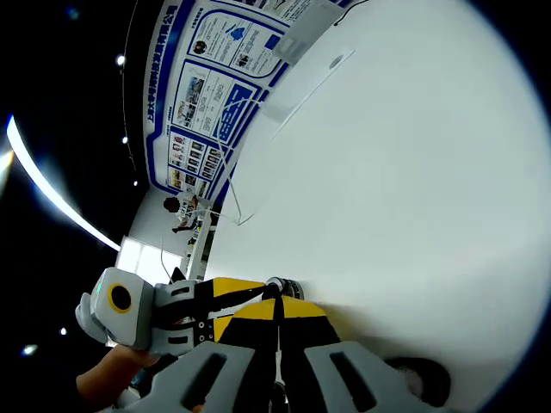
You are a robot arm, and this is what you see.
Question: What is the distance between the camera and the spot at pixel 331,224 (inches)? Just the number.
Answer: 5.3

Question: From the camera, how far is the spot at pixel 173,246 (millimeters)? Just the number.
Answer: 3485

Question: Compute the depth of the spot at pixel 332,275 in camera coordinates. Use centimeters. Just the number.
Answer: 11.4

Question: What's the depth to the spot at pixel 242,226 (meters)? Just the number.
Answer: 0.364

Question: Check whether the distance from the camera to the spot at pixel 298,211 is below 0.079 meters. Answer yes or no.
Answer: no

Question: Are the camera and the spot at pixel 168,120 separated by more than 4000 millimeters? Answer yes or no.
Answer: no

